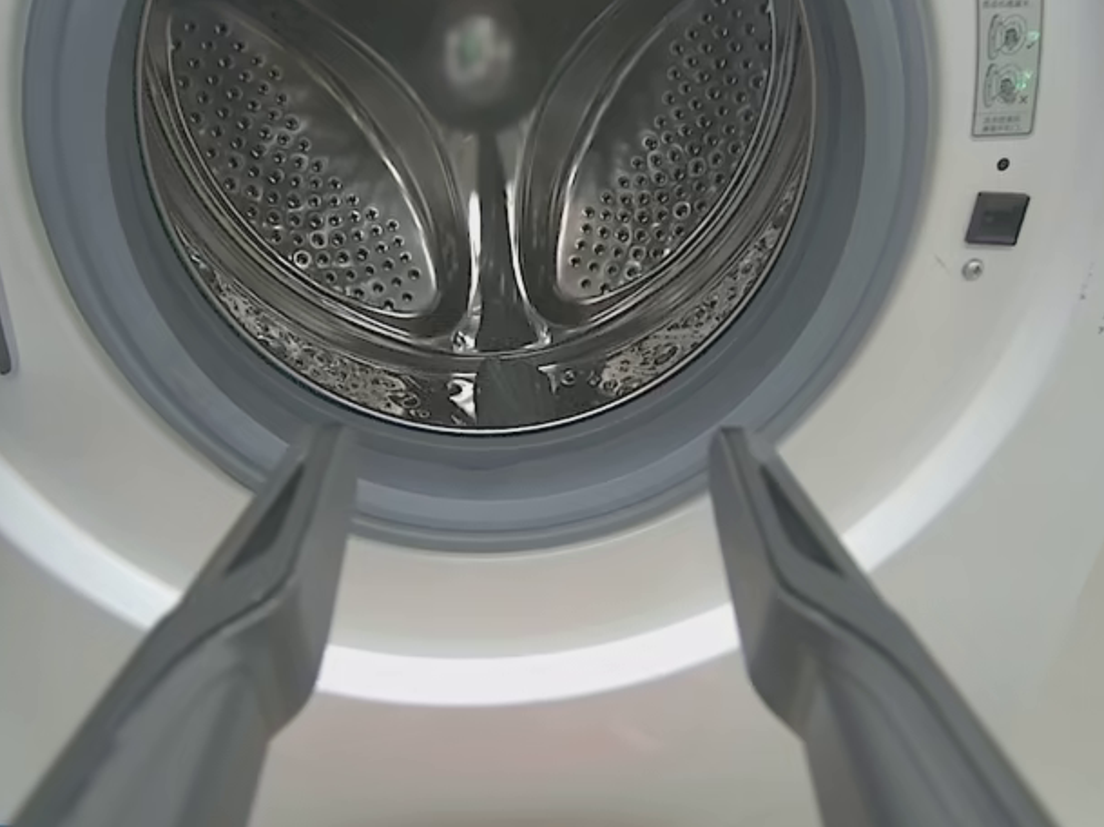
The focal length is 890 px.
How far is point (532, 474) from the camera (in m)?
0.358
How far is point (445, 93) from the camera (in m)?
0.548
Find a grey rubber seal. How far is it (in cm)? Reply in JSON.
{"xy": [535, 488], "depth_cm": 35.0}
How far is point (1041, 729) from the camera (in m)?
0.626
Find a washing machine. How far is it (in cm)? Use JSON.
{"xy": [542, 71], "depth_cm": 54.2}
